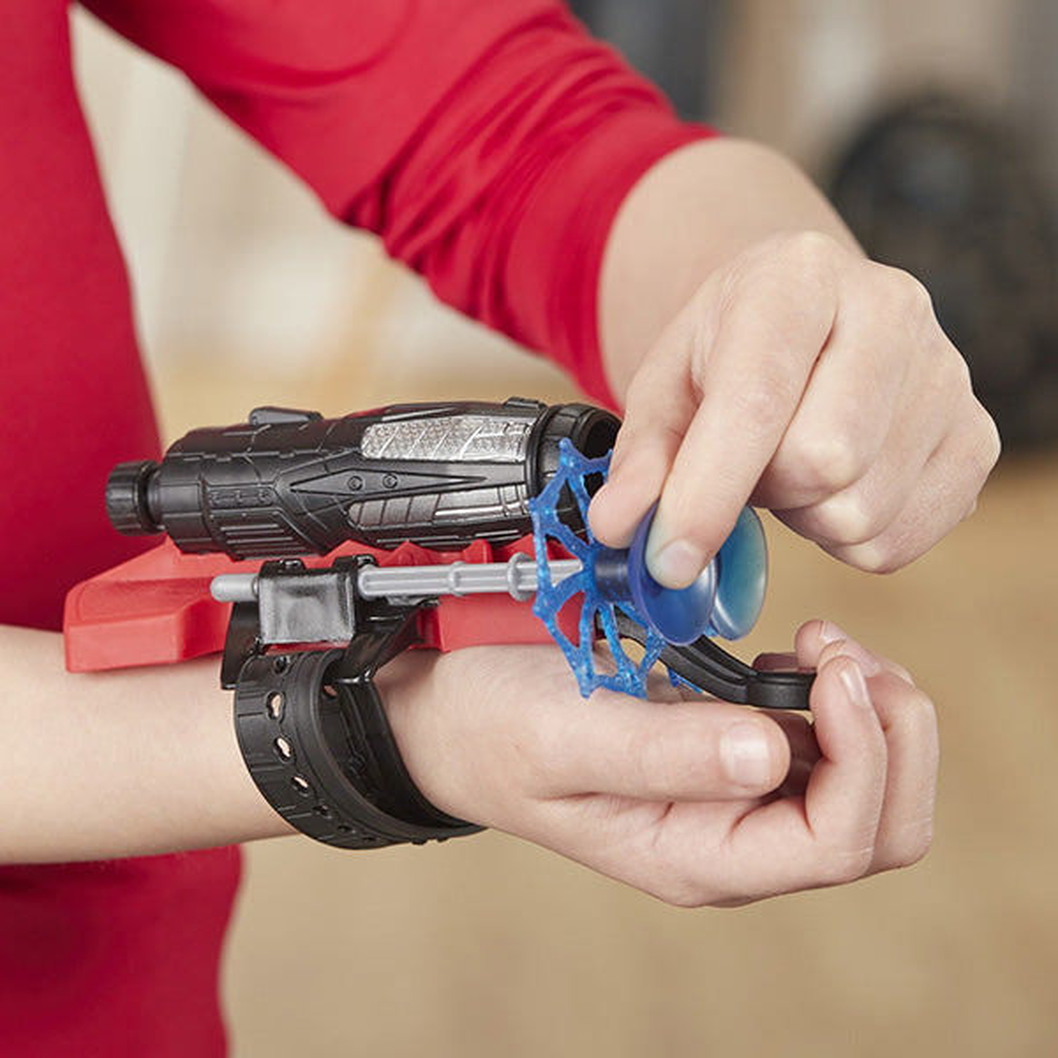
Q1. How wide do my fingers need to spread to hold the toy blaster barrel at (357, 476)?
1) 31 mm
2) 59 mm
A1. 1

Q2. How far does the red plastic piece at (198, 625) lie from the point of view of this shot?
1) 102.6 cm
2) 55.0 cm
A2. 2

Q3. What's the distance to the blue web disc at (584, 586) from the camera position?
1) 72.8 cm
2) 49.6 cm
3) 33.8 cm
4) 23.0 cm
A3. 2

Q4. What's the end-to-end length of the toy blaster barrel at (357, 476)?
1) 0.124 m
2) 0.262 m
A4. 1

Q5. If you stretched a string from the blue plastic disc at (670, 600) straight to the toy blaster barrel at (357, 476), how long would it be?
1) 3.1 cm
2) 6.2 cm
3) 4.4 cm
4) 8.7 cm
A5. 4

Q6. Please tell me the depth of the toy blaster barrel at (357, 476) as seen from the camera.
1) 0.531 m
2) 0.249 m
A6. 1

